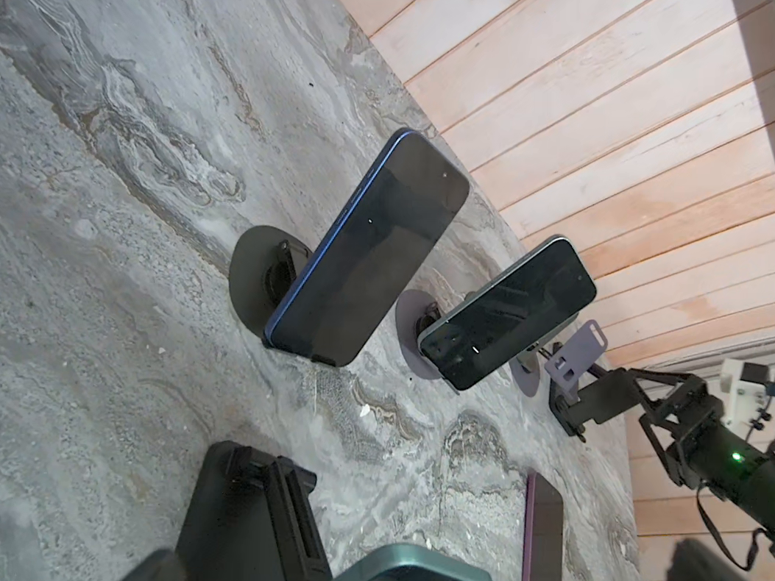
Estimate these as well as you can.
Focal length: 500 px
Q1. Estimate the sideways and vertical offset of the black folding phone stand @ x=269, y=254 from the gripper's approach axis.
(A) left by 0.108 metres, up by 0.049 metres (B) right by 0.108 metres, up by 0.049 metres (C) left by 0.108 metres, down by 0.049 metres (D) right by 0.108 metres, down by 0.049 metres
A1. C

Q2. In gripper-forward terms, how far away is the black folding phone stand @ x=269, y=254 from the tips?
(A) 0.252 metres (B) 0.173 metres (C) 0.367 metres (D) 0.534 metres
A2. A

